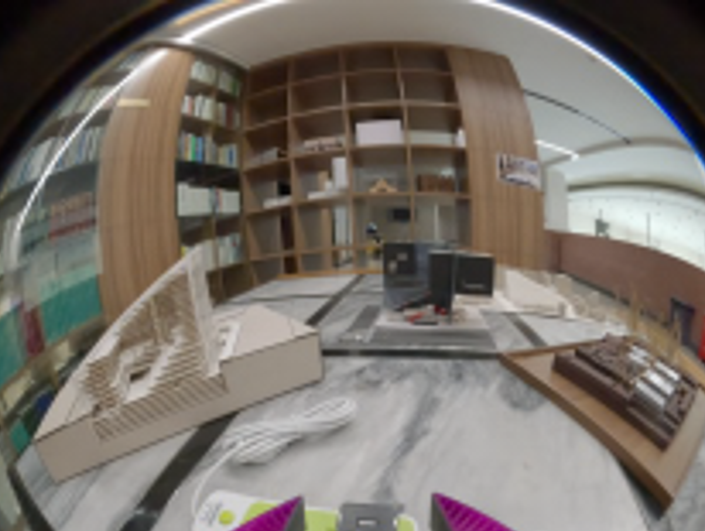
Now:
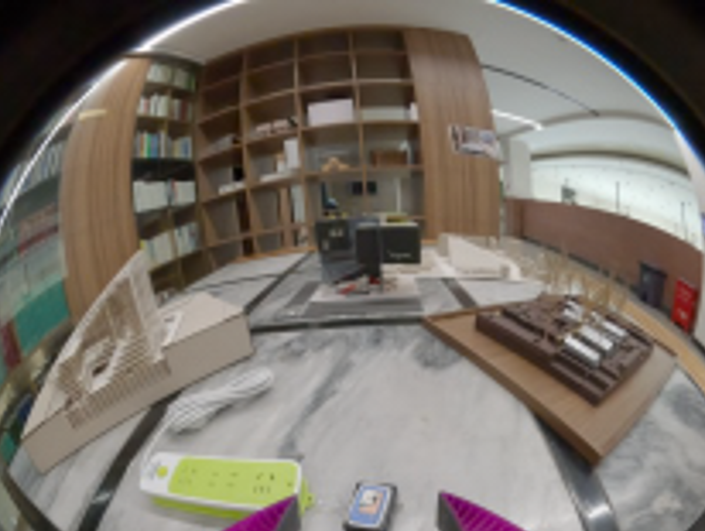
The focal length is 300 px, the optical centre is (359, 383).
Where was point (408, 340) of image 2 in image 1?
[491, 378]
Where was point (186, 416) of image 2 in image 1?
[253, 447]
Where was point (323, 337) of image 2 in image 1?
[399, 367]
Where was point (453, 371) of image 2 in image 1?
[541, 414]
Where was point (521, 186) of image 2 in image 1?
[558, 218]
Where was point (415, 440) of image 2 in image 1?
[521, 489]
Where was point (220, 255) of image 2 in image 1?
[262, 270]
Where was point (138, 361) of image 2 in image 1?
[189, 373]
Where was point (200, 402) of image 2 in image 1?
[270, 432]
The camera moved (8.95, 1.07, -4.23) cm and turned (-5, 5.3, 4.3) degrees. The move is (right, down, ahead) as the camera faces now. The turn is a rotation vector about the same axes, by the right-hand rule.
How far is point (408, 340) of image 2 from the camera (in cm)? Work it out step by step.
Match in image 1: (491, 378)
Lens distortion: too large to triangulate
Depth by eye ≈ 54.8 cm
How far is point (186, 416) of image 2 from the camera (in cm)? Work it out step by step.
Match in image 1: (253, 447)
Lens distortion: too large to triangulate
Depth by eye ≈ 36.1 cm
